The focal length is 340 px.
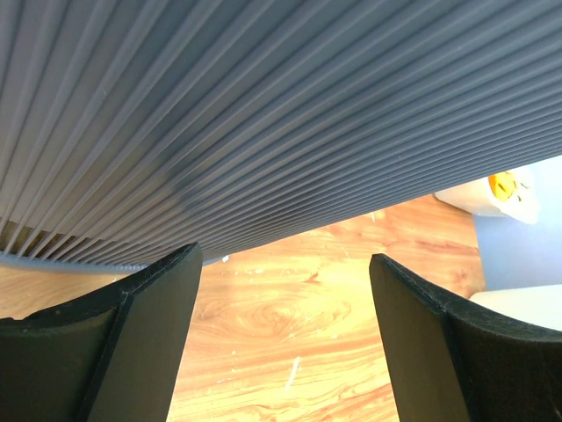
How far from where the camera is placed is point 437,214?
2.062 ft

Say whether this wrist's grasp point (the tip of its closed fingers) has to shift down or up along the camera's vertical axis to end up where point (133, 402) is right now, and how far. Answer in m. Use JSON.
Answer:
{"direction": "down", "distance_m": 0.030}

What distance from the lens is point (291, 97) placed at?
7.3 cm

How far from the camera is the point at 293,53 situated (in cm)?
6.3

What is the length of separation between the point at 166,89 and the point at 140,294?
5.2 cm

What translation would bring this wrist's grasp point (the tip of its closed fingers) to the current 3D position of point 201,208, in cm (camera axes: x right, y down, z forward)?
(-3.0, -2.0, -2.4)

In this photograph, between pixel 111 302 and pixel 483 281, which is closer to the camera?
pixel 111 302

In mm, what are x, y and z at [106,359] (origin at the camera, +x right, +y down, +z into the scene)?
(-39, 31, 73)

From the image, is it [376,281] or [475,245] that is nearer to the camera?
[376,281]

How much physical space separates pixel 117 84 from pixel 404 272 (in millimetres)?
98

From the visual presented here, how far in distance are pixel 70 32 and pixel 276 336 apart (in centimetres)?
31.5

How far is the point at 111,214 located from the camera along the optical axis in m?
0.128

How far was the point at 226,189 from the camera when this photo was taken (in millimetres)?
111

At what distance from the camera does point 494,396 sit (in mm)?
61

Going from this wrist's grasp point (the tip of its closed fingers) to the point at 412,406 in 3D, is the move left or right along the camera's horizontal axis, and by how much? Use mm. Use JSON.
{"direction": "right", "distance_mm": 36}

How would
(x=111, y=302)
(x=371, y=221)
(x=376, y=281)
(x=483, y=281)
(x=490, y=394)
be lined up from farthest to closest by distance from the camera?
1. (x=483, y=281)
2. (x=371, y=221)
3. (x=376, y=281)
4. (x=111, y=302)
5. (x=490, y=394)

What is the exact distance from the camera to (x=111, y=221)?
13.6cm

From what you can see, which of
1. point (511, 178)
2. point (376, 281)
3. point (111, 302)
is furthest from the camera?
point (511, 178)

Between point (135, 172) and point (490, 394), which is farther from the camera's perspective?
point (135, 172)

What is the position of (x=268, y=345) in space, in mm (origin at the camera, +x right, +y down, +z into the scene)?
(-17, 125, 327)

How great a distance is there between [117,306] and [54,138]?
4.7 centimetres

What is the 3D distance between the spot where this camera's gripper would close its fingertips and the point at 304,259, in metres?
0.237

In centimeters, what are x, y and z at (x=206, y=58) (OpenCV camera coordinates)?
(-1.5, -2.9, 6.4)

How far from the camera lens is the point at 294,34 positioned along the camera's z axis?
6.0 centimetres

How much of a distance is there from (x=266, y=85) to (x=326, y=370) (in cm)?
35.8

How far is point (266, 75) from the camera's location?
2.67 inches

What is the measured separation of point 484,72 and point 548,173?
81.5 centimetres
